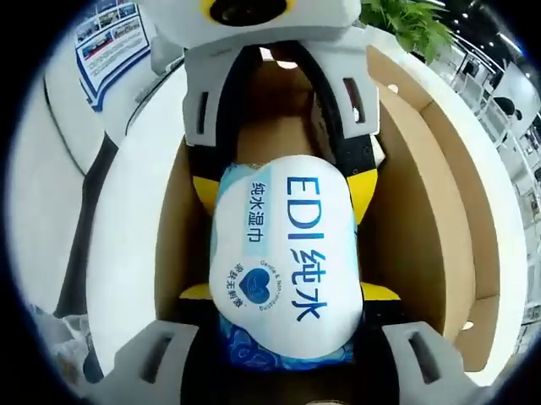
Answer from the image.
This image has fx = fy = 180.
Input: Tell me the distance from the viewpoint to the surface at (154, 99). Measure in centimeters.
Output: Approximately 29.1 centimeters
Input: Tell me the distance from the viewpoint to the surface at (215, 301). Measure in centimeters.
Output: Approximately 7.2 centimeters
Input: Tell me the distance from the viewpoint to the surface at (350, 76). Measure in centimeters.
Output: Approximately 6.7 centimeters
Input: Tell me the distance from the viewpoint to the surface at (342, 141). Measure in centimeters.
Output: Approximately 8.7 centimeters
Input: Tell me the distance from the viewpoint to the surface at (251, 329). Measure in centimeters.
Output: Approximately 6.5 centimeters
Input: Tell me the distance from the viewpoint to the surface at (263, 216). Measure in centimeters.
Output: Approximately 8.9 centimeters
